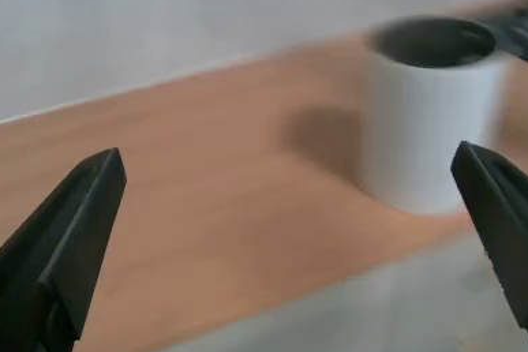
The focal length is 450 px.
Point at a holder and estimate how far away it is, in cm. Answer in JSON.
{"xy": [431, 113], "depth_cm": 47.4}
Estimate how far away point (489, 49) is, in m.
0.474
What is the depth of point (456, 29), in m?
0.499
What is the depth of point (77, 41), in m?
0.832
